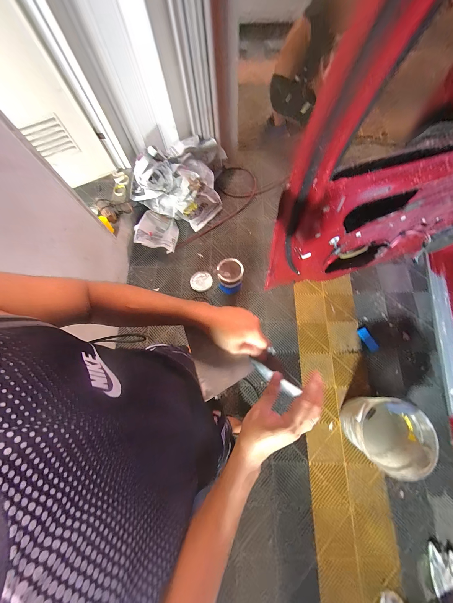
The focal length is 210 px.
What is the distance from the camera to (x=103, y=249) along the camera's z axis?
1.16 m

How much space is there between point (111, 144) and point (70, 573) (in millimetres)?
1736

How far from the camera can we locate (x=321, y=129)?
34.6cm

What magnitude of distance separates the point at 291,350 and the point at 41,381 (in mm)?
1315

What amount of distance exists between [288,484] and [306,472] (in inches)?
4.41

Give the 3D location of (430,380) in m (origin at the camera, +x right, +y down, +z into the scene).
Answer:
(1.103, 0.430, 1.163)

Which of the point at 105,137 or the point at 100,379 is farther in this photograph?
the point at 105,137

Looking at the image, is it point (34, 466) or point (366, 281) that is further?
point (366, 281)

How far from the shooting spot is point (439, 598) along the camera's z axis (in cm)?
91.0

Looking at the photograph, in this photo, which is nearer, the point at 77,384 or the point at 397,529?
the point at 77,384

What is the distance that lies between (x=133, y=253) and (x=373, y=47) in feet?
4.85

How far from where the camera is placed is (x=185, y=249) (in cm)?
151.6

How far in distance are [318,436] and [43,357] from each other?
4.549ft

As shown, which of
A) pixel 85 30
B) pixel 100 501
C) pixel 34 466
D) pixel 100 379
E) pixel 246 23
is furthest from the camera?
pixel 246 23

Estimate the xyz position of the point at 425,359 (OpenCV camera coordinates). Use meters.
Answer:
(1.123, 0.330, 1.214)

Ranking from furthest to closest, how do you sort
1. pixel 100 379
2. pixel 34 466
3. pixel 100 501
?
pixel 100 379
pixel 100 501
pixel 34 466

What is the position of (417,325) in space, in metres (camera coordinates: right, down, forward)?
(1.134, 0.142, 1.274)

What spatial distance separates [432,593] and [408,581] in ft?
0.26

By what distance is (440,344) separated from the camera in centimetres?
102.7

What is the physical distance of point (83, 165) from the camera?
4.180 ft

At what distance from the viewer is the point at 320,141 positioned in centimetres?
37.2

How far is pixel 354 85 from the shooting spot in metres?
0.27

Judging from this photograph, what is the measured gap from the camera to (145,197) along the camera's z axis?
4.758 ft
